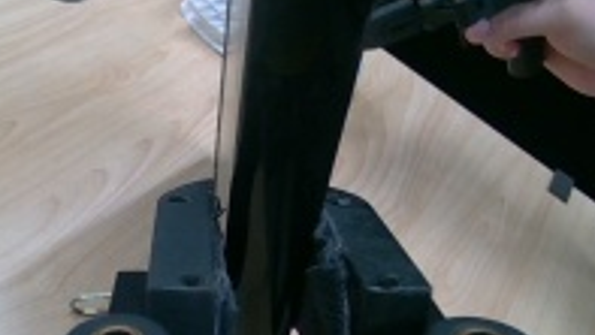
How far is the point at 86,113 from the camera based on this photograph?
43.8 cm

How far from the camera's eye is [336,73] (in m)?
0.078

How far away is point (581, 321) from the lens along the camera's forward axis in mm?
532

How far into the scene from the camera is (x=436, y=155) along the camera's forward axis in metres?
0.606

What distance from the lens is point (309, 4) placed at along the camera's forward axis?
7.4 centimetres

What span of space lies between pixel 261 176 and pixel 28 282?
28.5cm

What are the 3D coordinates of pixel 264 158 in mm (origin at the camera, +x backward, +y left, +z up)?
(-82, 4, 1)

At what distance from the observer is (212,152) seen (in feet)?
1.544

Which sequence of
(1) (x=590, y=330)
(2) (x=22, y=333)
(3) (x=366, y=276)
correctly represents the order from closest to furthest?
(3) (x=366, y=276), (2) (x=22, y=333), (1) (x=590, y=330)

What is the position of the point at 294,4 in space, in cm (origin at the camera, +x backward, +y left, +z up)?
(-7.3, 0.1, 1.7)

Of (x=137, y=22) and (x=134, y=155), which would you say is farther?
(x=137, y=22)

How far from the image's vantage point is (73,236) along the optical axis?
0.362m

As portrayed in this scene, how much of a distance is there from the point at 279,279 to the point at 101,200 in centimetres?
32.4

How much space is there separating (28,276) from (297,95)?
0.973ft

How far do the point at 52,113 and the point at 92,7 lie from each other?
0.459 ft

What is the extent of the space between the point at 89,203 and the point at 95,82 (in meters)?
0.117

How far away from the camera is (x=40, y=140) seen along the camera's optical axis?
1.316ft

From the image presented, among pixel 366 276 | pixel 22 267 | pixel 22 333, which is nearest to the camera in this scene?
pixel 366 276

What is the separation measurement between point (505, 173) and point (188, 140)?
31.6cm

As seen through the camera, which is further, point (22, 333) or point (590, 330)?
point (590, 330)

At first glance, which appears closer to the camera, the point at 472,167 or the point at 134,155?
the point at 134,155

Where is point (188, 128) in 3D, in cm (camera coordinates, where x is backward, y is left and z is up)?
(-47.7, 8.0, 2.8)

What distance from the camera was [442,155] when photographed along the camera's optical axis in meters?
0.610
